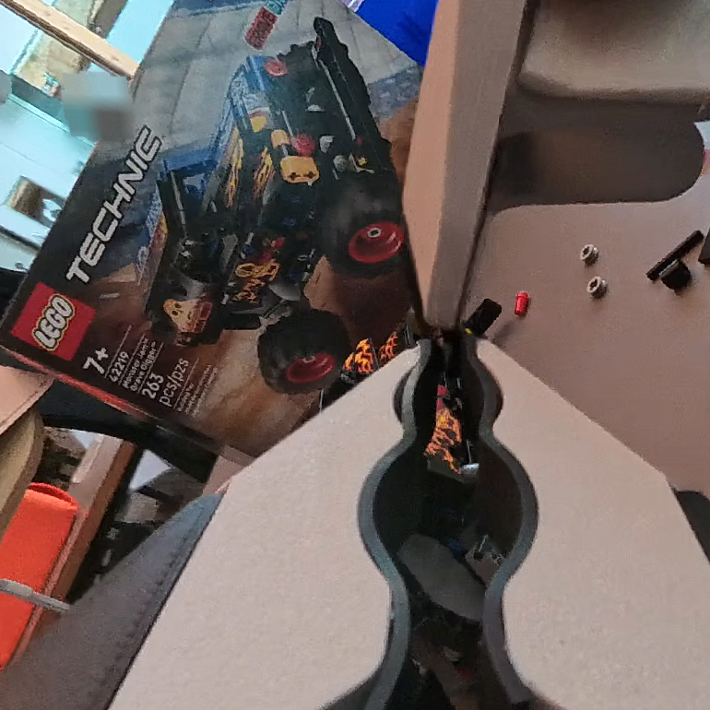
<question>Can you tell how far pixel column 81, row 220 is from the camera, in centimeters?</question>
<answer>40.5 cm</answer>
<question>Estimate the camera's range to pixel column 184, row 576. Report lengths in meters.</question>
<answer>0.084 m</answer>
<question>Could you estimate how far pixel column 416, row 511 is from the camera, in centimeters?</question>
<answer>10.9 cm</answer>
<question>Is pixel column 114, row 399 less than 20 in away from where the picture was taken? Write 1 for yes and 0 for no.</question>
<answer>1</answer>
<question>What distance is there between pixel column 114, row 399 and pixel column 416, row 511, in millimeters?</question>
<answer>325 mm</answer>
